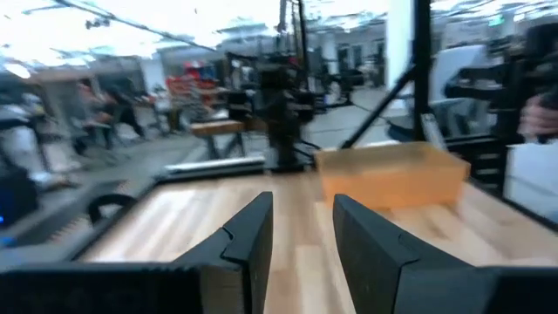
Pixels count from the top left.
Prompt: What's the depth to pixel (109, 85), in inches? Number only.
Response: 175.9

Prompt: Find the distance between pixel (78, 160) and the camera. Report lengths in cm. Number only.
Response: 431.5

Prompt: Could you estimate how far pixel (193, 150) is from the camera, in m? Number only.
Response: 4.426

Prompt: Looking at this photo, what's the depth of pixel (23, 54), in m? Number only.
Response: 3.929

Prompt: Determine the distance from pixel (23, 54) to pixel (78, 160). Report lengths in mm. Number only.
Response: 1606

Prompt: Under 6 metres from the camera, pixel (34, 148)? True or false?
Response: true

